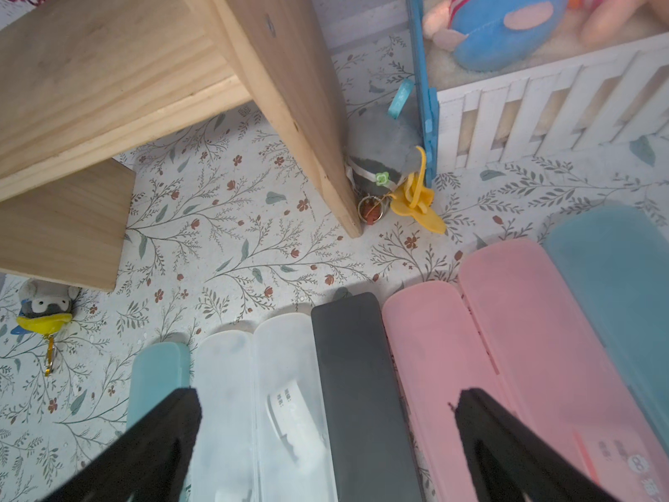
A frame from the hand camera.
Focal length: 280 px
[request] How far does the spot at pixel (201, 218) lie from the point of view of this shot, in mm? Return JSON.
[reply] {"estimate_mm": 408}
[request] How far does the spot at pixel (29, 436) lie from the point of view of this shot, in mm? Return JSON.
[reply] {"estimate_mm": 384}
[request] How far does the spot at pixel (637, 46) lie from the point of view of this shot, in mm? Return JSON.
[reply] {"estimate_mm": 191}
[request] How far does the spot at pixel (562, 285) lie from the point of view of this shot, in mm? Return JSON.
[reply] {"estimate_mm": 250}
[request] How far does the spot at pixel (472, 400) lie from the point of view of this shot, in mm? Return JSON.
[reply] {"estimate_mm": 94}
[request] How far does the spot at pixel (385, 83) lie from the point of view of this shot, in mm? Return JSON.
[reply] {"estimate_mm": 377}
